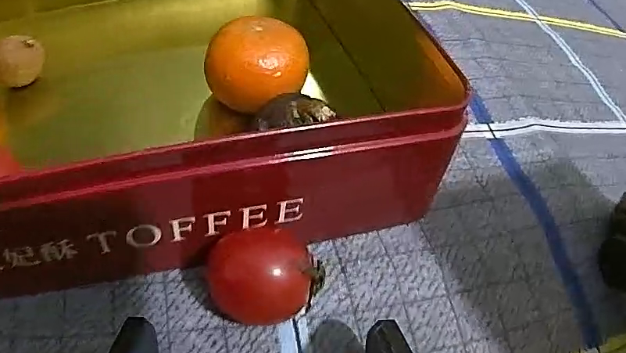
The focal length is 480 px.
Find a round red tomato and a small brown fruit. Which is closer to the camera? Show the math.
Round red tomato: pixel (262, 275), depth ≈ 12.3 cm
Small brown fruit: pixel (19, 56), depth ≈ 18.6 cm
Comparison: 12.3 < 18.6
Closer: round red tomato
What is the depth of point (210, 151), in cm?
11.3
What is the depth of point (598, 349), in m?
0.13
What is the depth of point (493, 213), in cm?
16.7
